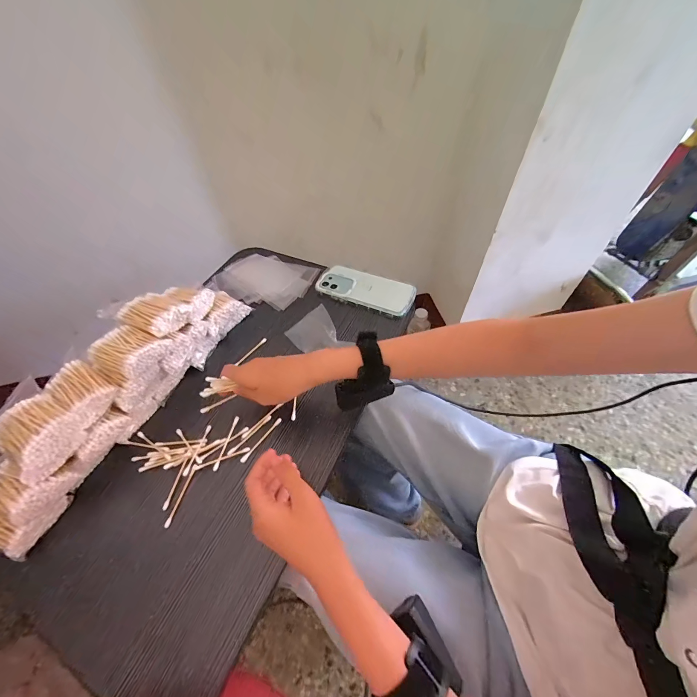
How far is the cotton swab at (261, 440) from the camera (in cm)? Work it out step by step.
Opposite edges: (280, 418), (241, 462)
Physical size across the line of sight ≈ 7.8 cm
Size in pixels = √((280 − 241)² + (462 − 418)²) = 59 px
Focal length ≈ 310 px
Distance from the camera = focal length × physical size ÷ size in pixels = 310 × 7.8 ÷ 59 = 41.0 cm
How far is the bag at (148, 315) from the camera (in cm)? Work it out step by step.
Opposite edges: (111, 317), (190, 302)
Physical size across the line of sight ≈ 10.8 cm
Size in pixels = √((190 − 111)² + (317 − 302)²) = 80 px
Distance from the camera = focal length × physical size ÷ size in pixels = 310 × 10.8 ÷ 80 = 41.9 cm
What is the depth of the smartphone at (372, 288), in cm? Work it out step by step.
Opposite edges: (318, 279), (412, 304)
Physical size across the line of sight ≈ 16.9 cm
Size in pixels = √((412 − 318)² + (304 − 279)²) = 97 px
Distance from the camera = focal length × physical size ÷ size in pixels = 310 × 16.9 ÷ 97 = 54.0 cm
